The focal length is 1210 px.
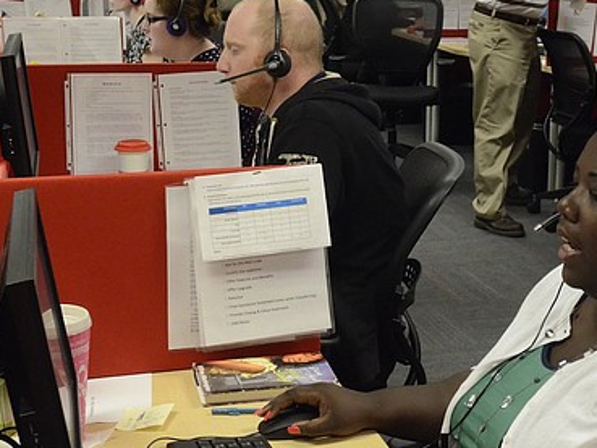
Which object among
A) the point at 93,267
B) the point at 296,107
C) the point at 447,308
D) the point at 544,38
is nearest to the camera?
the point at 93,267

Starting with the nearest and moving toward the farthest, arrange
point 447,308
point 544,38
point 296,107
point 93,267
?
point 93,267 < point 296,107 < point 447,308 < point 544,38

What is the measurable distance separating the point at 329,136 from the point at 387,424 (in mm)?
874

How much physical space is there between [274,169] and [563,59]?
3570 mm

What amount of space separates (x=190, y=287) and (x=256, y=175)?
22 cm

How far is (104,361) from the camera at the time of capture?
6.73ft

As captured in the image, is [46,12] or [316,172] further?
[46,12]

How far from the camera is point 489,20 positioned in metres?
5.46

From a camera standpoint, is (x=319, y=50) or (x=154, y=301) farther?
(x=319, y=50)

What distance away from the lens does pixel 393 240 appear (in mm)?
2699

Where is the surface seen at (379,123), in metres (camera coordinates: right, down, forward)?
(0.18, -0.23, 2.73)

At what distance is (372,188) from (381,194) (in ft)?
0.09

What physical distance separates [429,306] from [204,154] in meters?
1.31

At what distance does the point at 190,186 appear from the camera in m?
2.01

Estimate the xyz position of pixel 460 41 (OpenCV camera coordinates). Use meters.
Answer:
(0.96, -1.08, 7.12)

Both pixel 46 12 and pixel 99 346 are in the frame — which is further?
pixel 46 12

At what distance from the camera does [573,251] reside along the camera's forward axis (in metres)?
1.52

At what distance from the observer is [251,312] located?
2.02 meters

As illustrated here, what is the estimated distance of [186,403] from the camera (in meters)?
1.94

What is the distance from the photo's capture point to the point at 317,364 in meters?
2.02

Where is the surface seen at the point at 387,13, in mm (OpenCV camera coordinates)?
(495, -1170, 6736)

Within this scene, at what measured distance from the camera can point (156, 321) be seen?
2052 mm

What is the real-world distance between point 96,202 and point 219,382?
35 centimetres
